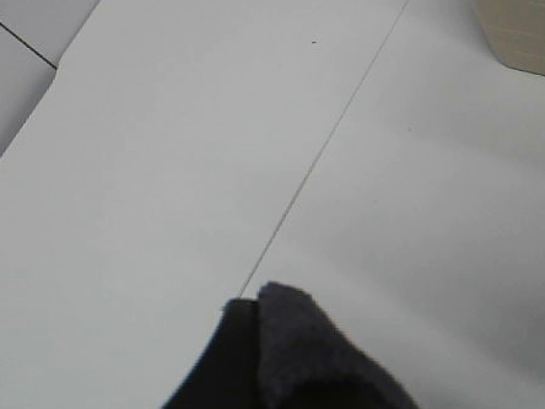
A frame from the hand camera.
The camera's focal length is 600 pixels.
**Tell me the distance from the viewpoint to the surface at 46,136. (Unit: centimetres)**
I'd say 99 cm.

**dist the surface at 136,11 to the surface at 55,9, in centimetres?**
It comes to 15 cm.

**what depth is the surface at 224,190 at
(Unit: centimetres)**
74 cm from the camera.

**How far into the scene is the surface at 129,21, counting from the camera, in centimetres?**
About 102 cm.

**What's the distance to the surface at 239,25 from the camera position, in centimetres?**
About 87 cm.

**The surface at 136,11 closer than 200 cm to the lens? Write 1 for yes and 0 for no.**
1

